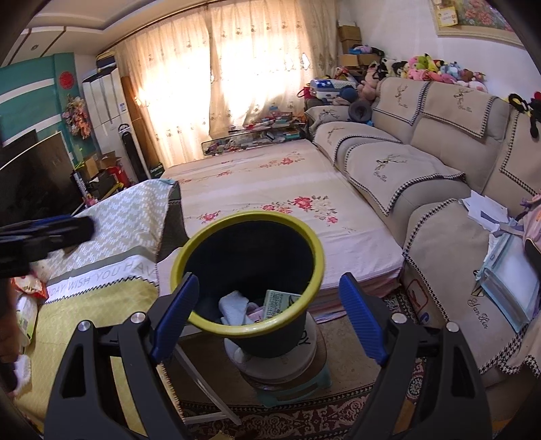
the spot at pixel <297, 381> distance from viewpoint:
38.6 centimetres
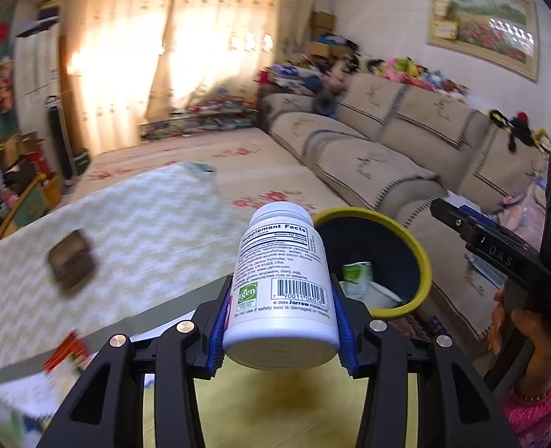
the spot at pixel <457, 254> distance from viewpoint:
69.1 centimetres
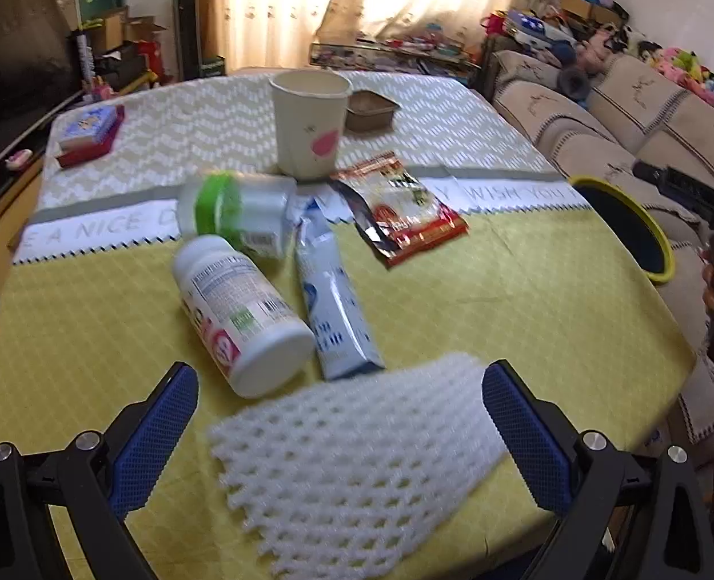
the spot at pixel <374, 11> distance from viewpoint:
214.4 centimetres
